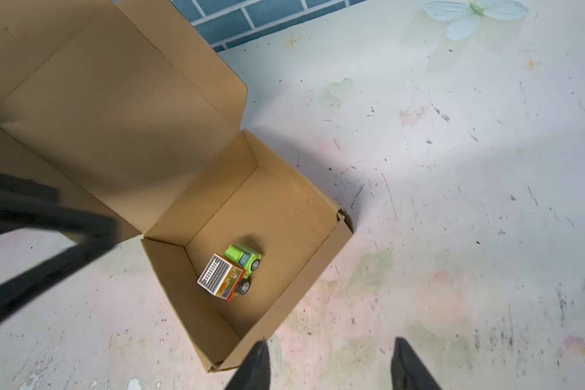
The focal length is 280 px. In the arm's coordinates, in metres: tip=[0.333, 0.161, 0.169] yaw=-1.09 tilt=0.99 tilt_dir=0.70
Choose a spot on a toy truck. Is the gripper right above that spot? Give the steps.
Toy truck: at (224, 279)
Going straight down, the gripper lands at: (387, 354)
Gap right in the picture ≈ -0.135 m
Gap up in the picture ≈ 0.057 m
Picture right, in the arm's axes = (cos(yaw), sin(yaw)) = (cos(-1.09), sin(-1.09)) = (0.462, -0.887)
Picture up, in the arm's axes = (-sin(yaw), cos(yaw)) = (0.887, 0.462)
Move = gap right × picture right + gap up × picture up = -0.135 × (0.462, -0.887) + 0.057 × (0.887, 0.462) = (-0.012, 0.146) m
Goal = tip + move = (0.333, 0.161) + (-0.012, 0.146) = (0.321, 0.307) m
Length of the move = √((-0.012)² + 0.146²) = 0.146 m
Lined up (within 0.02 m)? 0.146 ≥ 0.02, so no
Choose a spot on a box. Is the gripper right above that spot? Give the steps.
Box: at (108, 98)
Going straight down, the gripper lands at: (387, 354)
Gap right in the picture ≈ -0.223 m
Gap up in the picture ≈ 0.204 m
Picture right, in the arm's axes = (cos(yaw), sin(yaw)) = (cos(-1.09), sin(-1.09)) = (0.462, -0.887)
Picture up, in the arm's axes = (-sin(yaw), cos(yaw)) = (0.887, 0.462)
Move = gap right × picture right + gap up × picture up = -0.223 × (0.462, -0.887) + 0.204 × (0.887, 0.462) = (0.078, 0.292) m
Goal = tip + move = (0.333, 0.161) + (0.078, 0.292) = (0.411, 0.453) m
Length of the move = √(0.078² + 0.292²) = 0.302 m
Lined up (within 0.02 m)? 0.302 ≥ 0.02, so no
